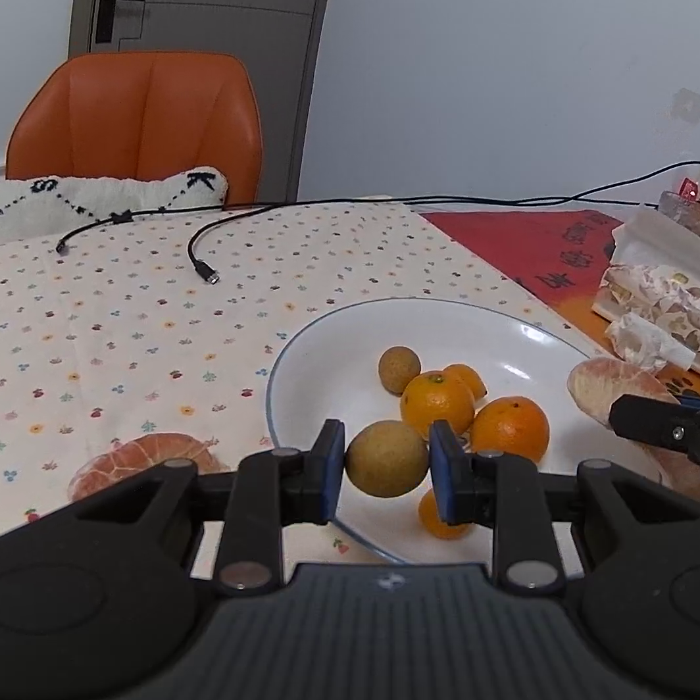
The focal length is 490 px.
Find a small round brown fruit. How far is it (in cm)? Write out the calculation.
Pixel: (386, 457)
Edges: (386, 420), (386, 498)
Size in the image = 498 - 420 = 78 px
Actual size ≈ 2.5 cm
Depth = focal length · actual size / size in the image = 490 · 2.5 / 78 = 15.7 cm
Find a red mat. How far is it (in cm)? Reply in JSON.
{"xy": [533, 245], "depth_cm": 59.2}
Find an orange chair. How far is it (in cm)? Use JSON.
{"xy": [138, 120], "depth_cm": 75.0}
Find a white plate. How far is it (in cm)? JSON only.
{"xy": [329, 331], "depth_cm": 28.0}
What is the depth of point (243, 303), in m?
0.354
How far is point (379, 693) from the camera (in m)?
0.040
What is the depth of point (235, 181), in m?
0.752
